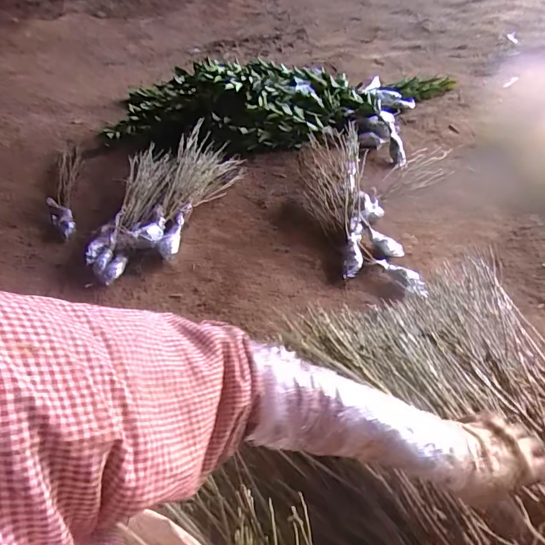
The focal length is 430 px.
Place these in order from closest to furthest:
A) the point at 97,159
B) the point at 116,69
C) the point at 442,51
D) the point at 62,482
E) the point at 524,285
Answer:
the point at 62,482, the point at 524,285, the point at 97,159, the point at 116,69, the point at 442,51

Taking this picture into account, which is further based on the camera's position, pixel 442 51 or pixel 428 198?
pixel 442 51

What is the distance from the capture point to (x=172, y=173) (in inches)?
55.14

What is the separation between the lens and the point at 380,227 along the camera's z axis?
141.3 cm

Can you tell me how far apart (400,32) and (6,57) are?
2099mm

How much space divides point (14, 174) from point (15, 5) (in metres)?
1.360

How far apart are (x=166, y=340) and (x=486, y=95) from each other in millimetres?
2338

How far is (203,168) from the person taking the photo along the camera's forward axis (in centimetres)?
143.1

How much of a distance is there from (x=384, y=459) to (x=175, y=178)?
3.853 feet

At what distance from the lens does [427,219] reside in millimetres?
1455

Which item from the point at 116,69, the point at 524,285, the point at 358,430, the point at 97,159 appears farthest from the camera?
the point at 116,69

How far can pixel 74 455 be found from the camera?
0.604ft

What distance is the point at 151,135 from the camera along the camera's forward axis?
1635 mm

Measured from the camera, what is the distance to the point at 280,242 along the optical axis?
136.1cm

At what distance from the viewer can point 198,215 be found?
4.629 feet

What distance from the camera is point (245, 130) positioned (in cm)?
157.8

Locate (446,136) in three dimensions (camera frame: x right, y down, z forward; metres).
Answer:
(0.751, -0.586, 1.862)

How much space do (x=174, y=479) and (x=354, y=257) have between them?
1.050 metres

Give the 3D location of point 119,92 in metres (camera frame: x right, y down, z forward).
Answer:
(-0.704, -0.827, 1.969)

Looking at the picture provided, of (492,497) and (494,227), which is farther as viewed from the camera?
(494,227)

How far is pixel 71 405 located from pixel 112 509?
0.064m

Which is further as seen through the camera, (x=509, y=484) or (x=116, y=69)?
(x=116, y=69)

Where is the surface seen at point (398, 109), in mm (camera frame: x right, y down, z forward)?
(546, -704, 1864)
